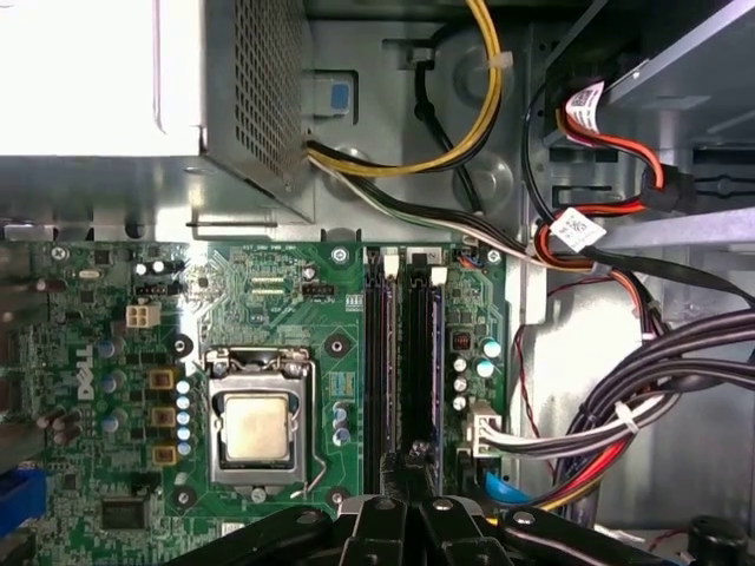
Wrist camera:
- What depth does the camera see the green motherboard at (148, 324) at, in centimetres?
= 21.2
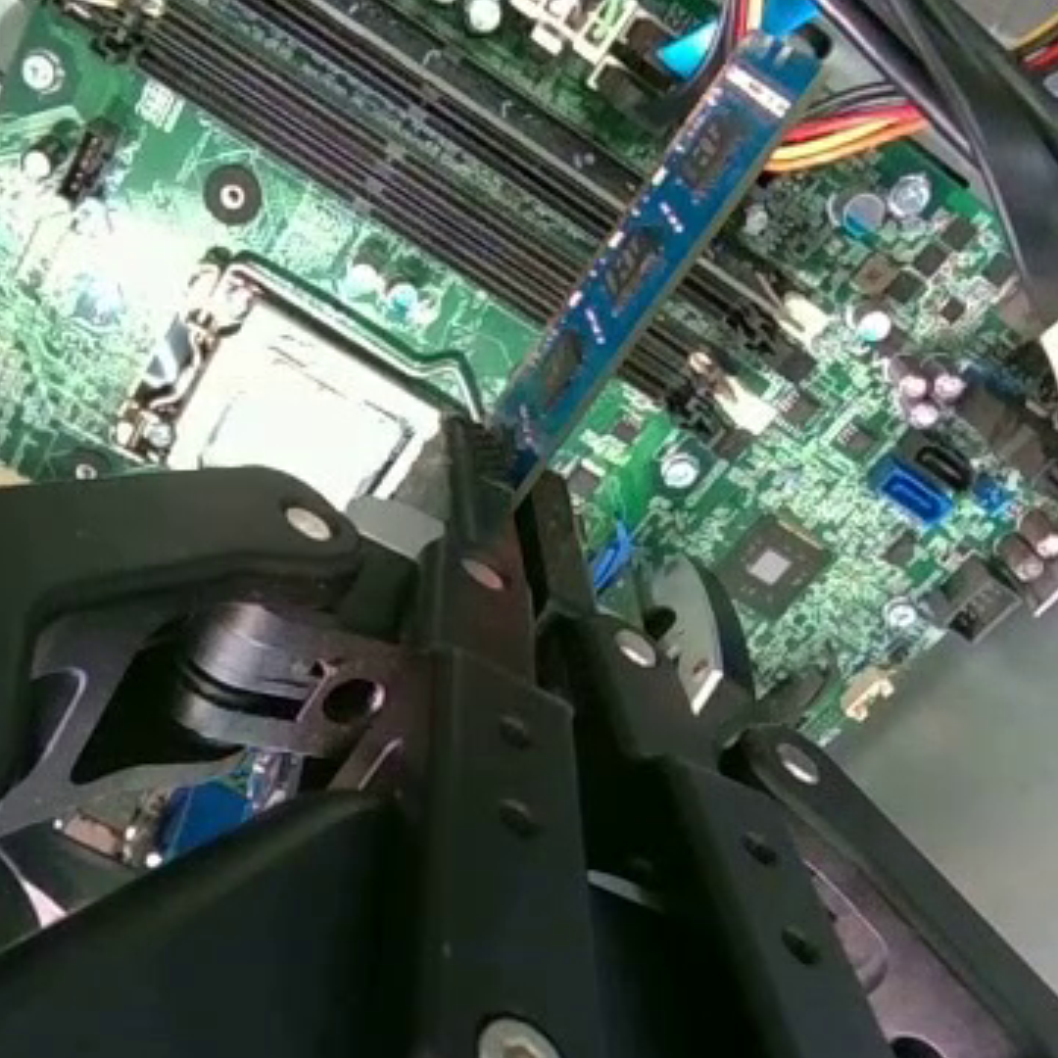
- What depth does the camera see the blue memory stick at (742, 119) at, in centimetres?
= 14.5
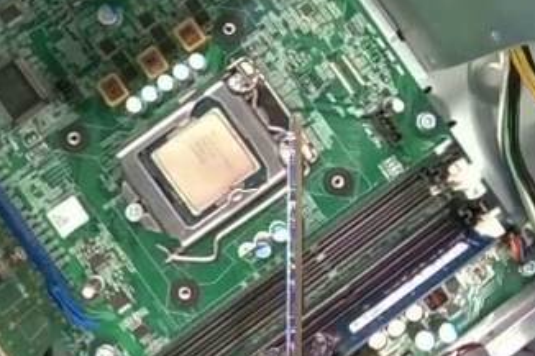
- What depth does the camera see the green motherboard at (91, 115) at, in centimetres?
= 25.8
